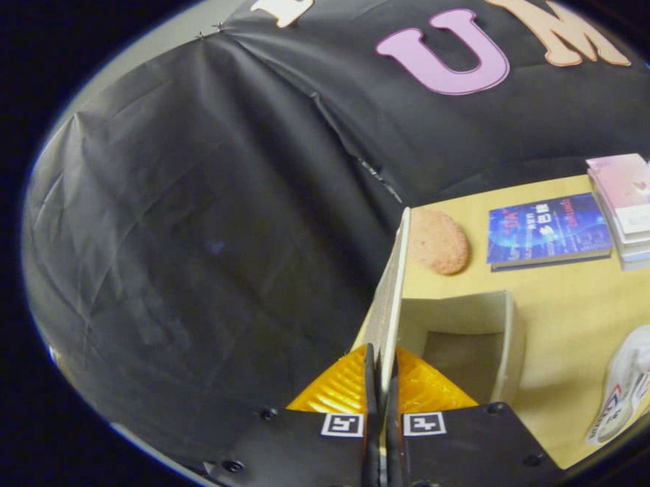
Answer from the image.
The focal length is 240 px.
| closer one (the surface at x=332, y=244, the surface at x=231, y=385) | The surface at x=231, y=385 |
| estimated depth of the surface at x=365, y=241 | 895 millimeters |
| direct distance the surface at x=427, y=331–the surface at x=231, y=385 | 565 millimeters |
